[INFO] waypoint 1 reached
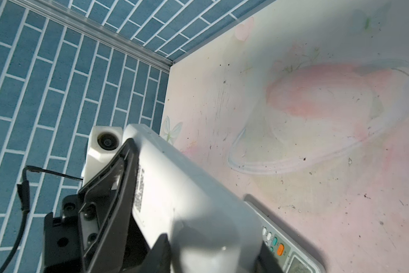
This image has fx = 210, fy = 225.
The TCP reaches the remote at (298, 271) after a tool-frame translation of 10.9cm to the right, 16.9cm down and 8.6cm forward.
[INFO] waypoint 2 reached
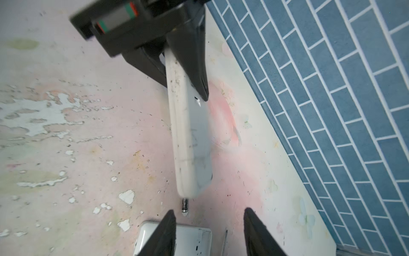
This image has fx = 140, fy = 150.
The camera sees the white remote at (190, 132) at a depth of 12.0cm.
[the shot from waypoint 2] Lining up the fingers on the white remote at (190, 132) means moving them 1.3cm to the left and 3.4cm up.
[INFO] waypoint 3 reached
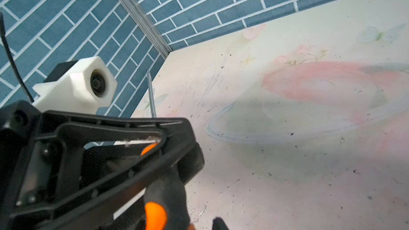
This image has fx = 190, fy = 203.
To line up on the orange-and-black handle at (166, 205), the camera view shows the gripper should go up.
